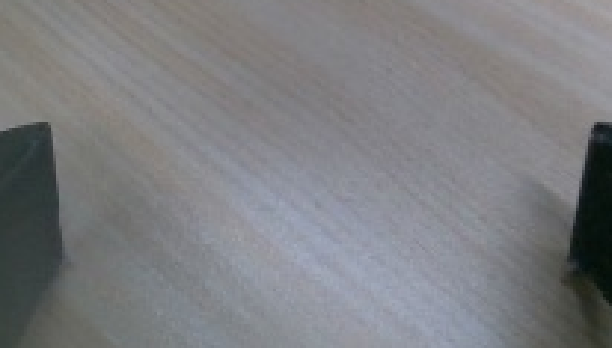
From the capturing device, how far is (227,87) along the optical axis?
115 mm

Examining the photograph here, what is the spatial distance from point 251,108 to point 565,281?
0.191 ft

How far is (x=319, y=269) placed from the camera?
10.3cm

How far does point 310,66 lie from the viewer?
118 mm

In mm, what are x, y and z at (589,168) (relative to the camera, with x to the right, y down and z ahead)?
(37, -1, 87)

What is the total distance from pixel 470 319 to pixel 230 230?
3.9 centimetres

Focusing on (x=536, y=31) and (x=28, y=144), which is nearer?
(x=28, y=144)

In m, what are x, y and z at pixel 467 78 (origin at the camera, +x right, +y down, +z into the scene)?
(0.029, -0.018, 0.119)

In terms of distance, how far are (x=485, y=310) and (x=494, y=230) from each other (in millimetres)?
13

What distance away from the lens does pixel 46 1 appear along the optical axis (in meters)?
0.121

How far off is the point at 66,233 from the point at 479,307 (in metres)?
0.066

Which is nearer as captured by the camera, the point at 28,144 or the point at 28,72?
the point at 28,144

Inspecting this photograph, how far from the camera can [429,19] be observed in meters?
0.124

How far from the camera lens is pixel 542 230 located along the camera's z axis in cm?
10.8

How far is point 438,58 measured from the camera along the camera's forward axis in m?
0.121

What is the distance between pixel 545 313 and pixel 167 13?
8.4 cm

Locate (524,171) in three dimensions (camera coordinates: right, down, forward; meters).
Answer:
(0.037, -0.001, 0.112)

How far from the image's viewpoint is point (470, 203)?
0.109m

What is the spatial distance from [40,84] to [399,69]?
0.216 ft

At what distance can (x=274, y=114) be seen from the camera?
0.373 feet
